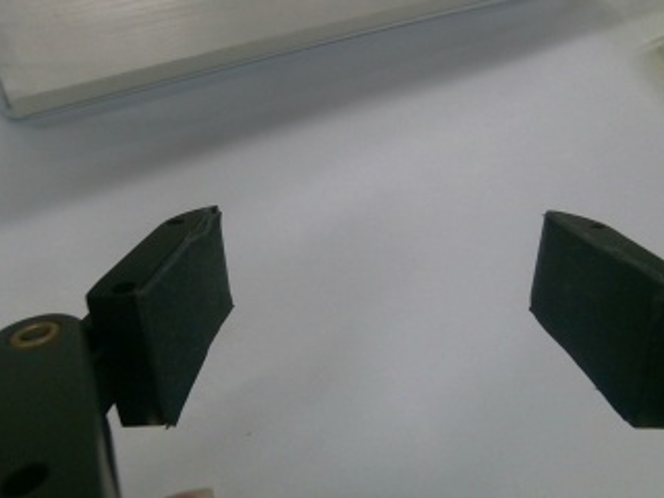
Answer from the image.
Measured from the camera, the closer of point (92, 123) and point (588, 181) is point (92, 123).
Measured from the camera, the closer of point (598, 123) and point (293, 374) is point (293, 374).
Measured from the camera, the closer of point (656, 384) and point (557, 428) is point (656, 384).
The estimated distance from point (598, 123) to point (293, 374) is 243 millimetres.
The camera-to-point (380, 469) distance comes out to 160 millimetres.
